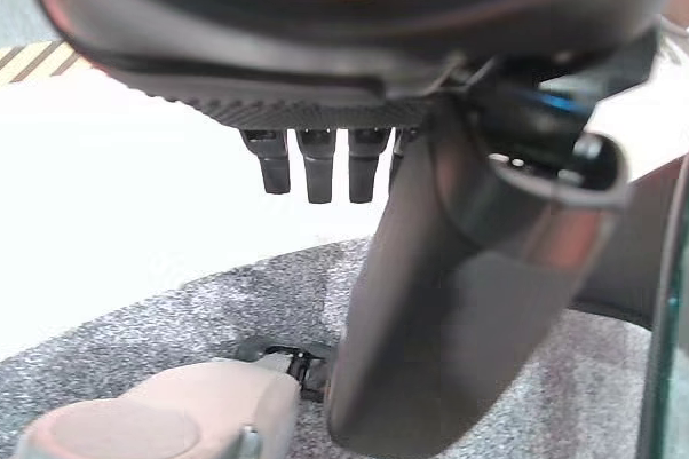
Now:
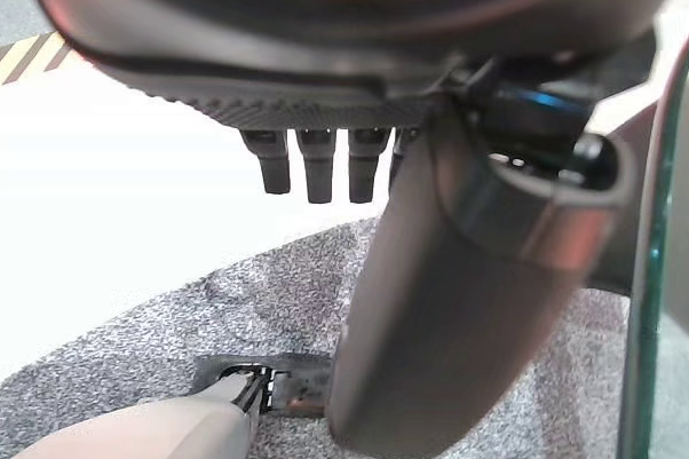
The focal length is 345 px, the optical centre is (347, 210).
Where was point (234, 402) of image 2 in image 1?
[287, 372]
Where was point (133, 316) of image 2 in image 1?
[187, 289]
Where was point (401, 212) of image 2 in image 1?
on the gripper
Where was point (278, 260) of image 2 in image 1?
[320, 257]
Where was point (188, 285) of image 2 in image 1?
[239, 269]
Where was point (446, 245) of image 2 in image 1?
on the gripper
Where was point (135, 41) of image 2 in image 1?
on the gripper
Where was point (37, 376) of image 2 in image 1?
[95, 332]
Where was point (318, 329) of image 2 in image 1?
hidden
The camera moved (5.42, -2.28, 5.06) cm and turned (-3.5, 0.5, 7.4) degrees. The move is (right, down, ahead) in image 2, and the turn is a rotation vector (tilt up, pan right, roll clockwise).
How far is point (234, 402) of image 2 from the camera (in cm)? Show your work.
In image 1: (287, 372)
Lens distortion: small
Corrected for the turn = (287, 372) rotated by (3.5, -0.5, -7.4) degrees = (305, 354)
Parallax in x = 305 - 234 = 71 px
Pixels from centre = 305 - 347 = -42 px
Depth = (focal length · move right - pixels from centre · move ahead) / parallax = (345 · 5.42 - (-42) · 5.06) / 71 = (1869.9 - (-212.52)) / 71 = 2082.42 / 71 = 29.3 cm
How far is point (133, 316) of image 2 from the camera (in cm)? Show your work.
In image 1: (187, 289)
Lens distortion: small
Corrected for the turn = (187, 289) rotated by (3.5, -0.5, -7.4) degrees = (196, 287)
Parallax in x = 196 - 133 = 63 px
Pixels from centre = 196 - 347 = -151 px
Depth = (focal length · move right - pixels from centre · move ahead) / parallax = (345 · 5.42 - (-151) · 5.06) / 63 = (1869.9 - (-764.06)) / 63 = 2633.96 / 63 = 41.8 cm
